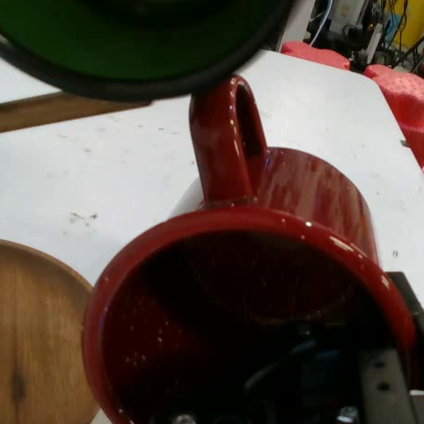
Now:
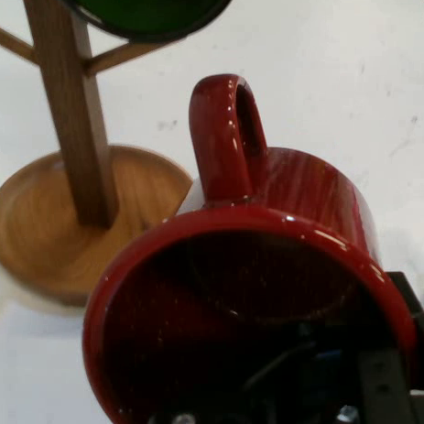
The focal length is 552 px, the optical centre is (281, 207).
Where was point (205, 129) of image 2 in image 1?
moved
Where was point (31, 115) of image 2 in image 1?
out of view
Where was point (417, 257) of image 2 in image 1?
out of view
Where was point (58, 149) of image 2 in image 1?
out of view
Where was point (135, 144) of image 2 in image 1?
[31, 240]
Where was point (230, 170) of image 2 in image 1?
moved
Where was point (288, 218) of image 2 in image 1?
moved
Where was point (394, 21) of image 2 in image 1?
[365, 136]
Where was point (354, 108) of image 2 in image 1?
hidden
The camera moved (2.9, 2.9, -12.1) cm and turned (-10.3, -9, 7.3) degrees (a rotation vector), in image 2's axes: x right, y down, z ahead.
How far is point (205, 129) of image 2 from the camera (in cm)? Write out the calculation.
In image 1: it moved, so can't triangulate
Estimated depth ≈ 13.7 cm
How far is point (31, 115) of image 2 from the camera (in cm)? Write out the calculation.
In image 1: out of view, so can't triangulate
Estimated depth ≈ 50.3 cm
